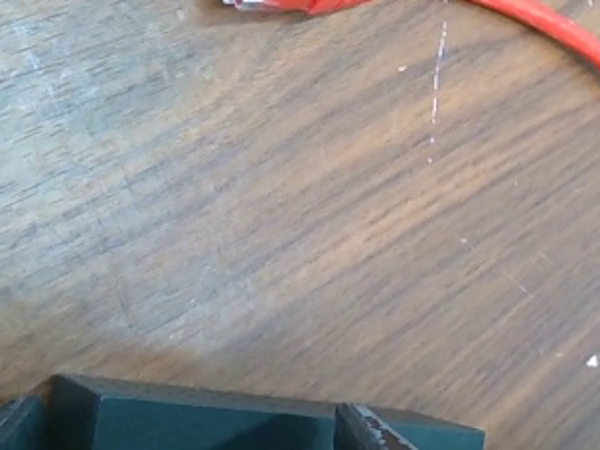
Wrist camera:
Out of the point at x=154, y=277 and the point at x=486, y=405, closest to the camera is the point at x=154, y=277.
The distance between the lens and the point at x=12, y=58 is 14.5cm.
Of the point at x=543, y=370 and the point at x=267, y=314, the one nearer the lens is the point at x=267, y=314.
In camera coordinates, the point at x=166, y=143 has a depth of 16.3cm.
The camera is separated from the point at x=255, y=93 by 17.7cm.
